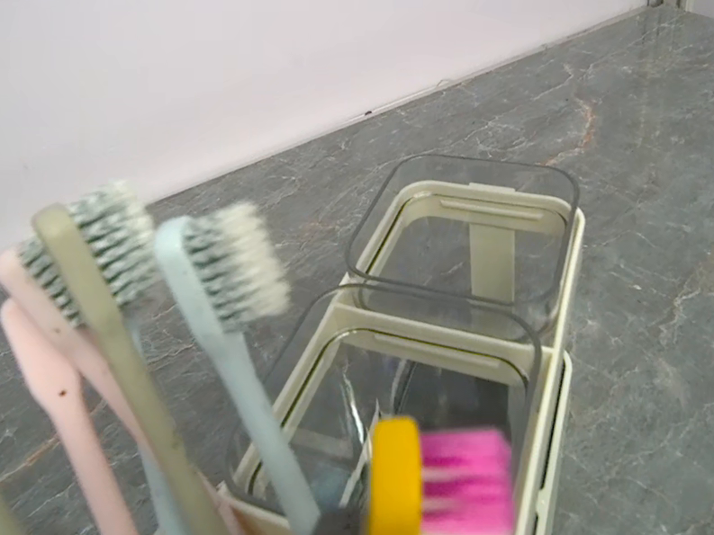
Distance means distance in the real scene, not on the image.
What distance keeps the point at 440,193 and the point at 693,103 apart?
33.2cm

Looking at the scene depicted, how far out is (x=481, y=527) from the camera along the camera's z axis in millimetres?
69

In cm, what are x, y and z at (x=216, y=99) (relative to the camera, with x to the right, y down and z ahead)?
(-11.6, -13.3, 49.8)

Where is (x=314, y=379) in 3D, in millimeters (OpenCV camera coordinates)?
(-13, 34, 207)

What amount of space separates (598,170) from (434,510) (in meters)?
0.403

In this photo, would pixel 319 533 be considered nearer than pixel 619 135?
Yes

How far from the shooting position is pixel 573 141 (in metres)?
0.456

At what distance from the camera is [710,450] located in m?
0.266

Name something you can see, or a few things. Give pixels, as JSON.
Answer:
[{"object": "cream-white toothbrush holder", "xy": [551, 414]}]

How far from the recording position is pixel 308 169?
0.479 meters

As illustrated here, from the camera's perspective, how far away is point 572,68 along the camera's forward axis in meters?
0.543

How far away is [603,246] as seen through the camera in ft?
1.203

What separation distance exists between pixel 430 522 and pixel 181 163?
479 millimetres

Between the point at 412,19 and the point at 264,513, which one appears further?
the point at 412,19

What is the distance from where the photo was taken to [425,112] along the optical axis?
51.9 cm

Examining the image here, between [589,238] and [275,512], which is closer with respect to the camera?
[275,512]

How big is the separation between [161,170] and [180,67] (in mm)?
82

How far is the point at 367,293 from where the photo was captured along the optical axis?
0.225 m
